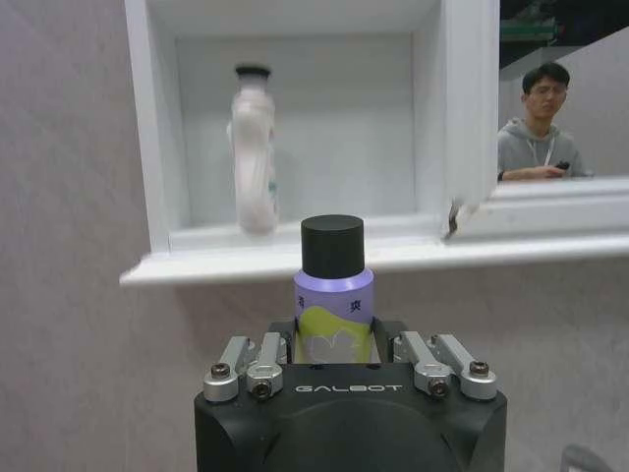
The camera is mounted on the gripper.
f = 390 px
depth to the white bottle @ 253,149 ... 34.8 cm
the point at 394,113 distance from viewpoint ... 44.6 cm
the point at 189,316 camera distance ... 46.5 cm
